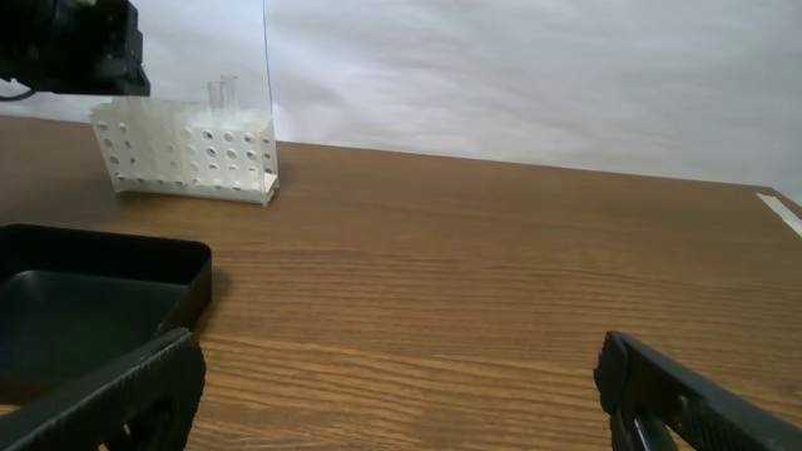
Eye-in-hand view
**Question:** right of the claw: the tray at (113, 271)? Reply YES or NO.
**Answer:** NO

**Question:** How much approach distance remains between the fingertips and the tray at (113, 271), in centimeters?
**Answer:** 20.8 centimeters

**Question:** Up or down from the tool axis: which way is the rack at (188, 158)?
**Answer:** down

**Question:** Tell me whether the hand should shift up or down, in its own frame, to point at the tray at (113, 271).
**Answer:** down

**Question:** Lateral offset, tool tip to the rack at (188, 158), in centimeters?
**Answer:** 23.6 centimeters left

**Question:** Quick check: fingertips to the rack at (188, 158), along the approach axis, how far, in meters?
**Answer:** 0.350 meters

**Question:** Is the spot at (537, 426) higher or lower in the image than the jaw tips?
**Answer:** lower

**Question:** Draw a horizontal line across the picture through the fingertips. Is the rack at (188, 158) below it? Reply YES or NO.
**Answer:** NO

